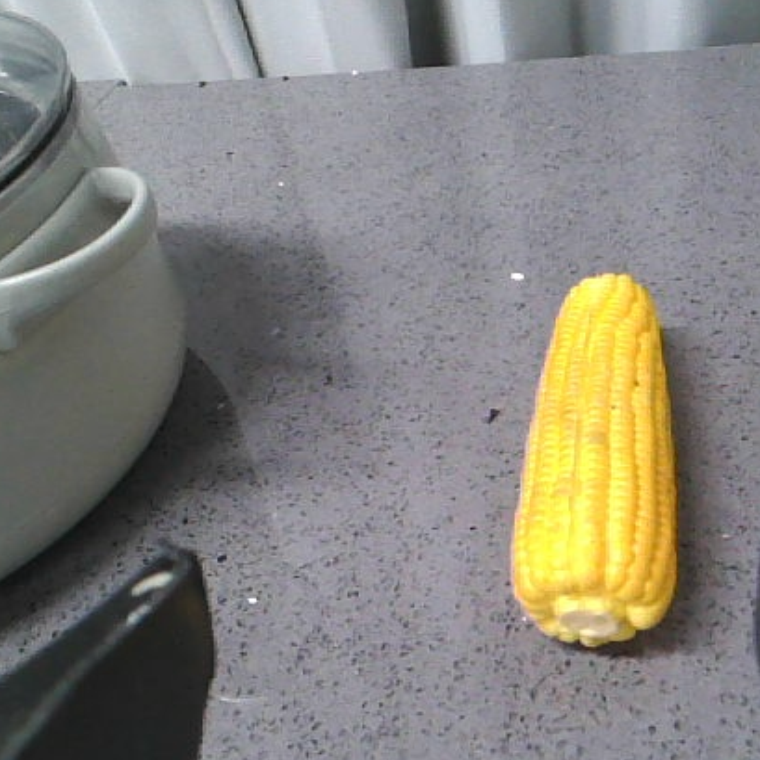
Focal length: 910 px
If x were measured rightward from the left edge, which of the corn and the image centre would have the higher x, the centre or the object?
=> The object.
Would a gripper entering from the left border of the photo reach the corn sooner than one entering from the right border?
=> No.
